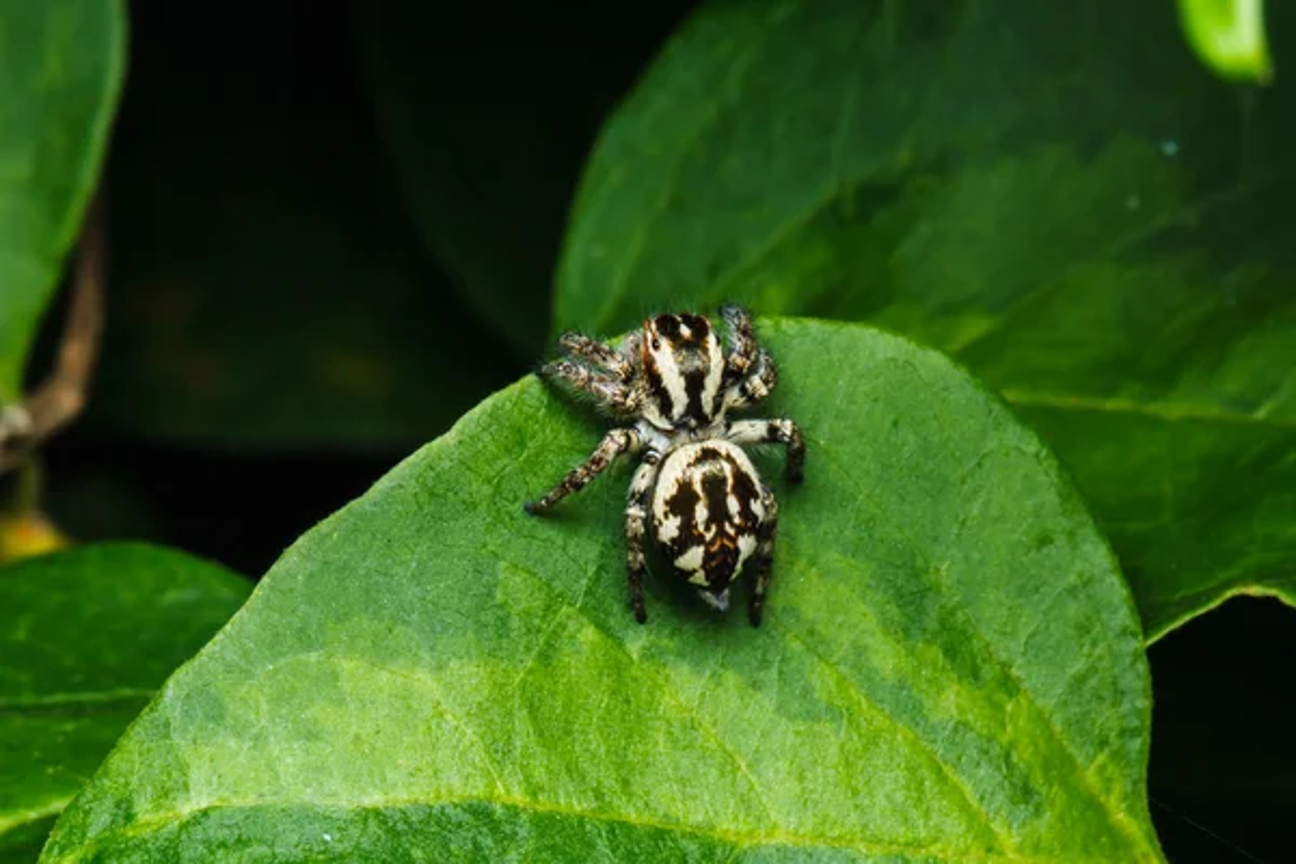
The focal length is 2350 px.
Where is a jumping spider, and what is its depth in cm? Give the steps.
Pixel: (685, 448)
Endpoints: (649, 320), (752, 625)
Size in the image = sqrt((752 - 649)^2 + (625 - 320)^2) = 322 px
Real size: about 1.1 cm
Depth = focal length * real size / size in the image = 2350 * 1.1 / 322 = 8.0 cm
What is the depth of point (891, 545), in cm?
7.0
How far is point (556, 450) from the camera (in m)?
0.071
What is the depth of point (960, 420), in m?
0.070
